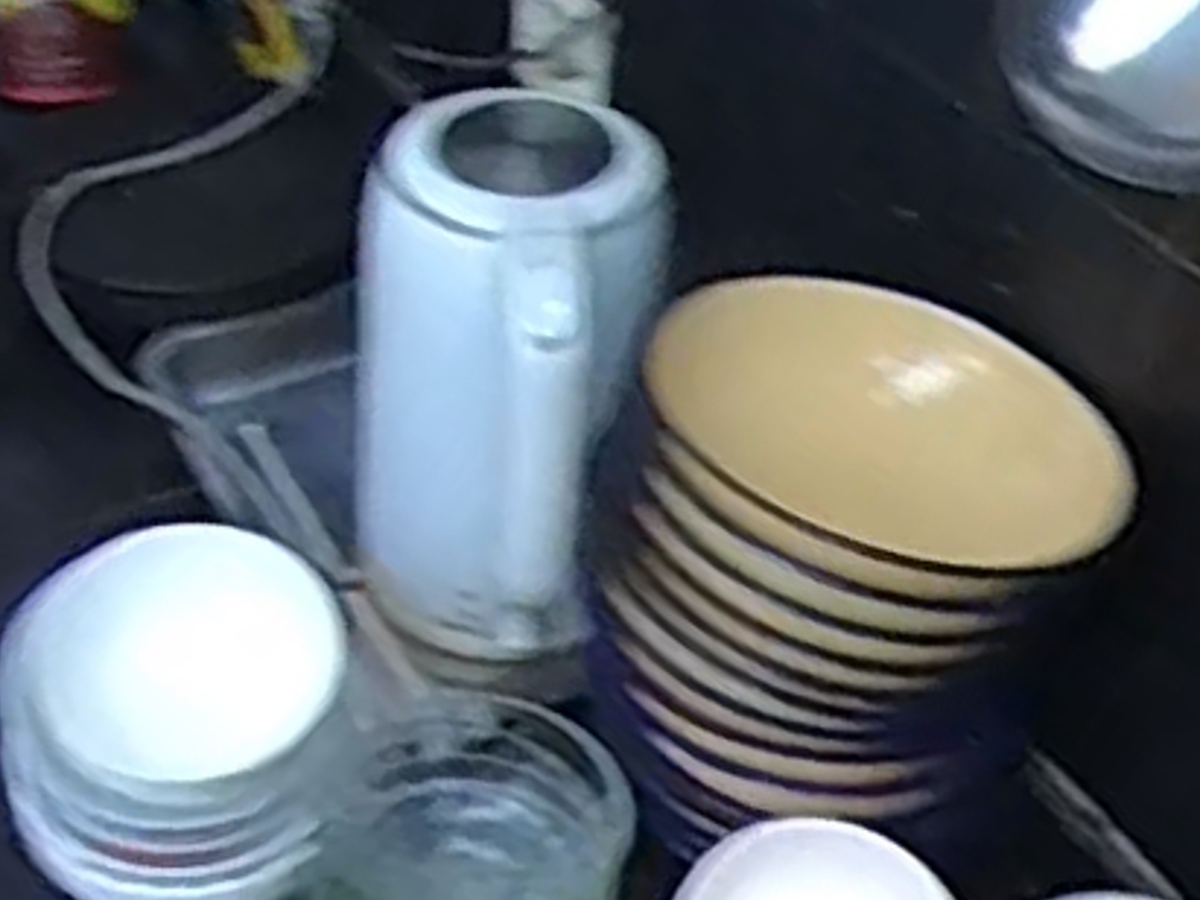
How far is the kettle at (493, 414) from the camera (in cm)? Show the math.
Endpoints: (542, 91), (432, 650)
Actual size ≈ 28.4 cm
Size in the image = sqrt((542 - 432)^2 + (650 - 91)^2) = 570 px
Focal length ≈ 1780 px
Depth = focal length * actual size / size in the image = 1780 * 28.4 / 570 = 88.7 cm
